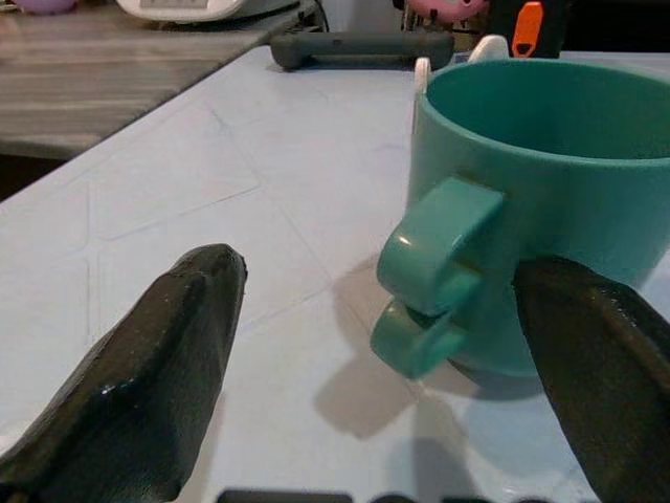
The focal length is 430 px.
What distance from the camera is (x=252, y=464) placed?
0.14 meters

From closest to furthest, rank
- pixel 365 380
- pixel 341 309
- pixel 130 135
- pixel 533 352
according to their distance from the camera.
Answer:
pixel 533 352
pixel 365 380
pixel 341 309
pixel 130 135

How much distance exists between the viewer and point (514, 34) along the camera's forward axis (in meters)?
0.42

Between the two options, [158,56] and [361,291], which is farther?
[158,56]

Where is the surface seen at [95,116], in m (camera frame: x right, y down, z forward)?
(-0.215, -0.116, 0.381)

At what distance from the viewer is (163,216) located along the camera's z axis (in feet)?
0.82

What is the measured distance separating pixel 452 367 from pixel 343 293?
0.191ft

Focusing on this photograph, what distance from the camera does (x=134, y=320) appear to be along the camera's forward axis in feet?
0.22

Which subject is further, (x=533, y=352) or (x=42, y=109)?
(x=42, y=109)

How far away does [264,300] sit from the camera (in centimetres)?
19.4

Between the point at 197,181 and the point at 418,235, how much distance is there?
22.1 centimetres

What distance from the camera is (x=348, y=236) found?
23.1cm

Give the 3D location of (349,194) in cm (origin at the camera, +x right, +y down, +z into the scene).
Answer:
(0.9, -3.2, 26.4)

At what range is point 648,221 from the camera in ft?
0.33

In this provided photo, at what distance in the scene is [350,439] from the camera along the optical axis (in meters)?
0.14

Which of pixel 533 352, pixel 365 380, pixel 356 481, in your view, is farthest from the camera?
pixel 365 380

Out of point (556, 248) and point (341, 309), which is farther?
point (341, 309)

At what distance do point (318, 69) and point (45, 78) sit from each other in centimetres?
31.2

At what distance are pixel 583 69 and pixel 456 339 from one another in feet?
0.34

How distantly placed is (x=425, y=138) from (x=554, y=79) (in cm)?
7.0

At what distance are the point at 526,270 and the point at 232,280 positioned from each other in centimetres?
6.7

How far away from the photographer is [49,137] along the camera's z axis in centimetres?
35.0

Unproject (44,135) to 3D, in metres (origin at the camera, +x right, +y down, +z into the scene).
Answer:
(-0.242, -0.092, 0.353)
